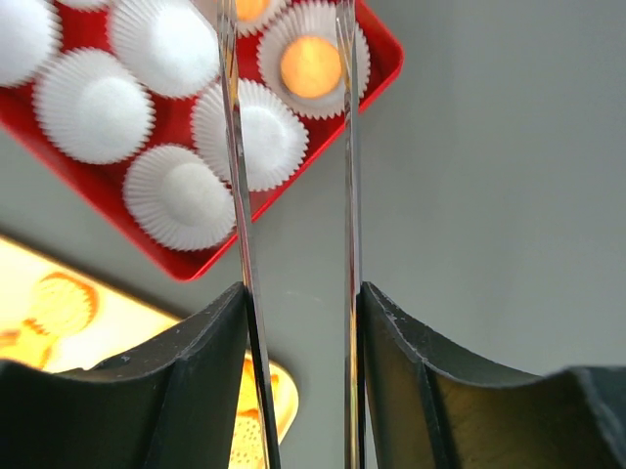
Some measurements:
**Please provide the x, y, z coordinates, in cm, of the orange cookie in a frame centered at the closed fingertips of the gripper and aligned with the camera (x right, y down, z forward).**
0.2, -14.0, 11.7

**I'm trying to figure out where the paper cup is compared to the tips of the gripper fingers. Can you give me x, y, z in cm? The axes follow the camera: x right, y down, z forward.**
1.5, -11.5, 11.5

